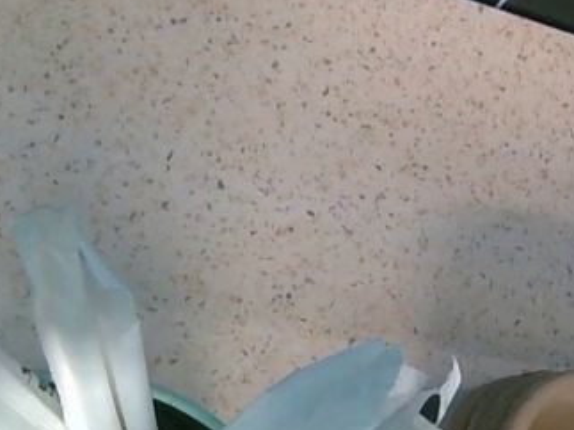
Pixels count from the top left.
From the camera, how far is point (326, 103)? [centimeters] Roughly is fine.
36 centimeters
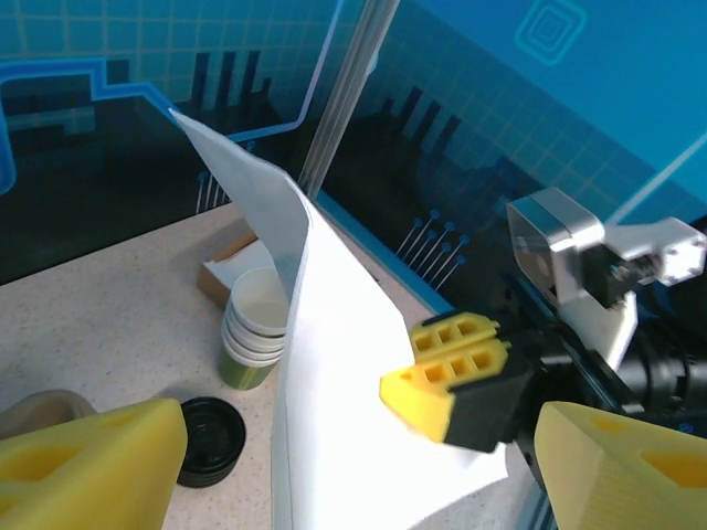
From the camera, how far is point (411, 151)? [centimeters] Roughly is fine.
80 centimeters
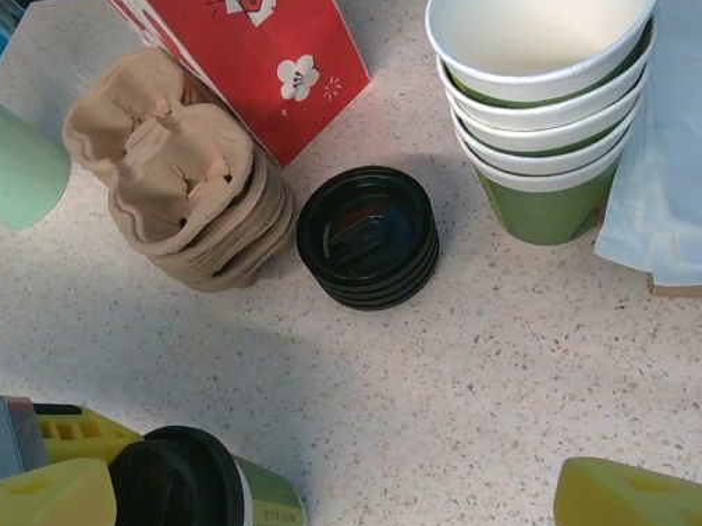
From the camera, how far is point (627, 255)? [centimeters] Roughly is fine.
27 centimeters
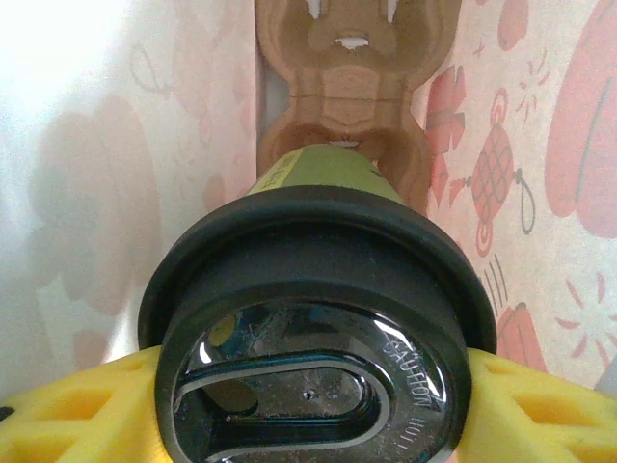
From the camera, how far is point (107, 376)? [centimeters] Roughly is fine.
7 centimeters
